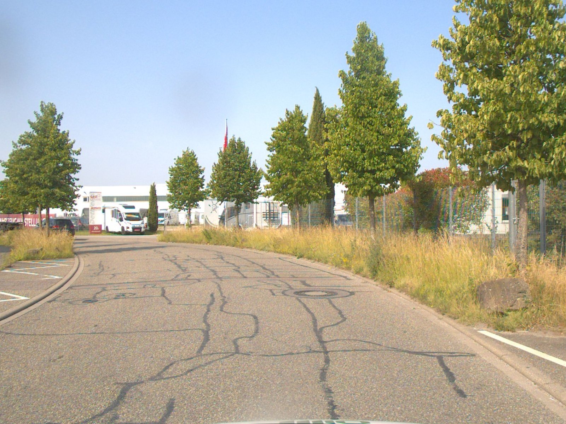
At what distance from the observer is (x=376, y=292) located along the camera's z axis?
10.9 m

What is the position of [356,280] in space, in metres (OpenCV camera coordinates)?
(1.68, 1.50, 13.10)

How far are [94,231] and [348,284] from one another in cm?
4824

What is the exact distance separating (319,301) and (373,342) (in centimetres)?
314

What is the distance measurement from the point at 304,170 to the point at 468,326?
1647cm

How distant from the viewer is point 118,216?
5488 cm

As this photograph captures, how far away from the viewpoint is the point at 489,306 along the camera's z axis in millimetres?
7900

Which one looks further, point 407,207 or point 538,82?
point 407,207

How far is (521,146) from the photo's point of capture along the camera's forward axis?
8725 millimetres

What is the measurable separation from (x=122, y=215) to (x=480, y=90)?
4940cm

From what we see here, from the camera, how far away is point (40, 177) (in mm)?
22621

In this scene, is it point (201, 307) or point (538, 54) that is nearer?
point (538, 54)

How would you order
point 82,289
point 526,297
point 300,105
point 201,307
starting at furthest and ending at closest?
point 300,105 → point 82,289 → point 201,307 → point 526,297

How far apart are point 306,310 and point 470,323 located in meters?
2.58

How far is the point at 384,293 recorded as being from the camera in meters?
10.9

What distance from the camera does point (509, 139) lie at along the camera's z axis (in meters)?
8.59

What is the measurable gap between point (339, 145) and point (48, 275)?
8297 millimetres

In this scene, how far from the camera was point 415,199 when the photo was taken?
20.1 metres

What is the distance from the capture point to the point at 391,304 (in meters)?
9.59

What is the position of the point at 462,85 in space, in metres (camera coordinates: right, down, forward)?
(2.70, -1.81, 8.51)

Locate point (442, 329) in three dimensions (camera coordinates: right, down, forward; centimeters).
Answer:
(213, 150, 760)

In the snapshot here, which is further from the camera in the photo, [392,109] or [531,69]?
[392,109]

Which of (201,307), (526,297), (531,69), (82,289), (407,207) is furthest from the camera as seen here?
(407,207)
